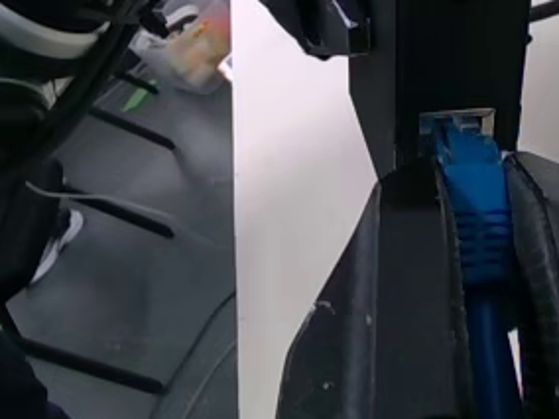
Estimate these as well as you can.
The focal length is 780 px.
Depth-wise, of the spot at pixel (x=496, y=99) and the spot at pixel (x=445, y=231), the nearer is the spot at pixel (x=445, y=231).
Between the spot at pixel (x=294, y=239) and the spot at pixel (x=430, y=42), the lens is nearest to the spot at pixel (x=430, y=42).
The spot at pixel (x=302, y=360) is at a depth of 67 millimeters.
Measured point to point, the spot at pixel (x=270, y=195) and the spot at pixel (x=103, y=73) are 121 millimeters apart.
